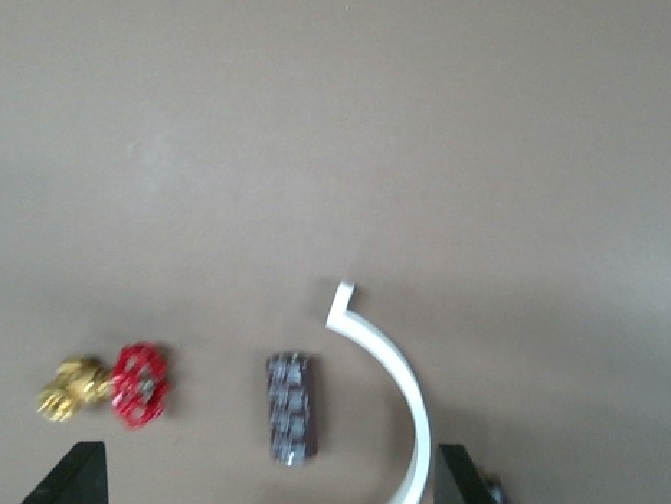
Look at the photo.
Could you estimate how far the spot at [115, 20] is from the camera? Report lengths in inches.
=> Roughly 14.3 in.
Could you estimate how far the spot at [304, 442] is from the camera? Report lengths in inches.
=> Roughly 13.0 in.
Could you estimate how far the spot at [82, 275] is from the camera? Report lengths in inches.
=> Roughly 14.5 in.
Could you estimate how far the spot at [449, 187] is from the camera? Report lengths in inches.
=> Roughly 13.7 in.
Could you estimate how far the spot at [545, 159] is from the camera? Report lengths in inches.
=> Roughly 13.5 in.
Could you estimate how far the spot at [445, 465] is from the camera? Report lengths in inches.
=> Roughly 5.5 in.
